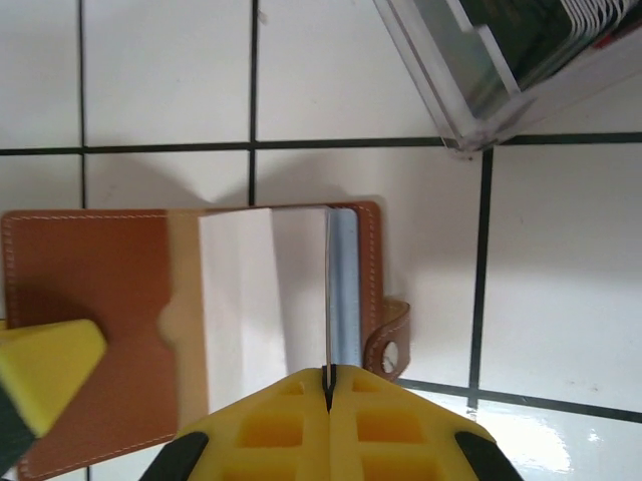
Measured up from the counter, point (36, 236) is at 5.8 cm.
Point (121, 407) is 3.7 cm above the counter.
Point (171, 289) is 1.8 cm above the counter.
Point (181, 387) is 1.6 cm above the counter.
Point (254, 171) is 0.0 cm above the counter.
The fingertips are 7.9 cm off the counter.
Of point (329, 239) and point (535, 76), point (329, 239) is lower.
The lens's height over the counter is 16.6 cm.
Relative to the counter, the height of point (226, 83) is 0.0 cm.
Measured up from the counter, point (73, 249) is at 4.8 cm.
